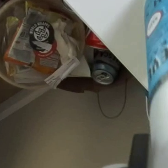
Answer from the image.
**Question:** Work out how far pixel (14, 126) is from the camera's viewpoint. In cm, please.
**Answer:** 126.9 cm

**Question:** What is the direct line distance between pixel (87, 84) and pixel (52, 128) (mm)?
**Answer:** 281 mm

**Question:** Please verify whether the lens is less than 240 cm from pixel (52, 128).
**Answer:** yep

